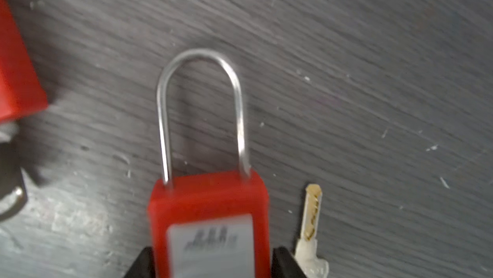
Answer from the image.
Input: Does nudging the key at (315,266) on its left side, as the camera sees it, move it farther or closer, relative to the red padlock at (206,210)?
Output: farther
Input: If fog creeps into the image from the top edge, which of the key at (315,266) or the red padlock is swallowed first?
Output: the red padlock
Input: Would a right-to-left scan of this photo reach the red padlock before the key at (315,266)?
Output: no
